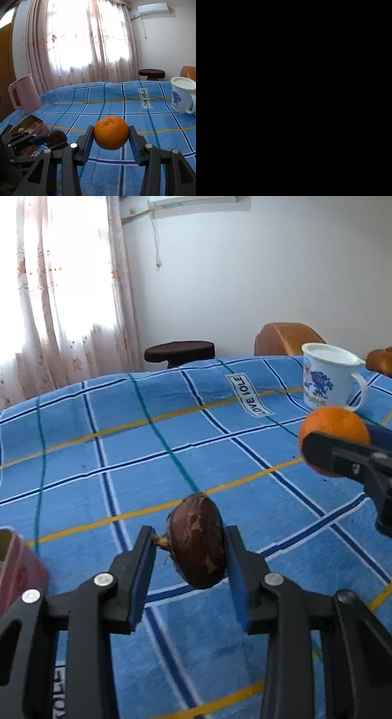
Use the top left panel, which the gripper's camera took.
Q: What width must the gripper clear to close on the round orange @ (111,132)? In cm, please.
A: 4
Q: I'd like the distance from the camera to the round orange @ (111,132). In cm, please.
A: 10
